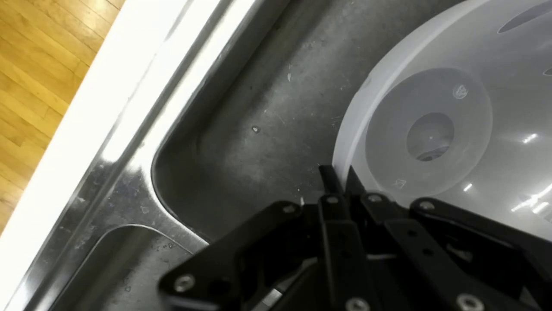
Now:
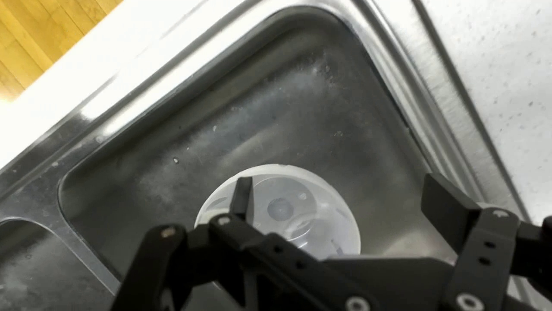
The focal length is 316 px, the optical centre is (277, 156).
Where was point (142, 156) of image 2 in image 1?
[219, 135]
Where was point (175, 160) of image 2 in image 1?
[254, 129]
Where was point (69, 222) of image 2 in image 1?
[171, 212]
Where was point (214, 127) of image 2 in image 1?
[288, 75]
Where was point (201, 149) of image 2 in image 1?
[280, 107]
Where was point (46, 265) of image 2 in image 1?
[147, 292]
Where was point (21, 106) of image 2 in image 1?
[92, 86]
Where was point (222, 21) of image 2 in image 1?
out of view
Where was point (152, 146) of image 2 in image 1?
[226, 120]
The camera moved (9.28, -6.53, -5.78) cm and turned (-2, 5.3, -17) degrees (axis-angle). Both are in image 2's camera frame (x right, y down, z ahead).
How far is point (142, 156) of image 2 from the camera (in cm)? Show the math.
Same point in image 1: (219, 135)
Lens distortion: small
Without the rotation = (219, 135) rotated by (2, -5.3, 17) degrees = (199, 103)
Parallax in x = 199 − 142 = 57 px
Pixels from centre = 199 − 277 = -78 px
Depth = (focal length × move right − pixels from centre × move ahead) ÷ parallax = (316 × 9.28 − (-78) × (-5.78)) ÷ 57 = (2932.48 − 450.84) ÷ 57 = 2481.64 ÷ 57 = 43.5 cm
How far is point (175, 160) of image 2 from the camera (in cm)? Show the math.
Same point in image 1: (254, 129)
Lens distortion: small
Without the rotation = (254, 129) rotated by (2, -5.3, 17) degrees = (235, 108)
Parallax in x = 235 − 175 = 60 px
Pixels from centre = 235 − 277 = -42 px
Depth = (focal length × move right − pixels from centre × move ahead) ÷ parallax = (316 × 9.28 − (-42) × (-5.78)) ÷ 60 = (2932.48 − 242.76) ÷ 60 = 2689.72 ÷ 60 = 44.8 cm
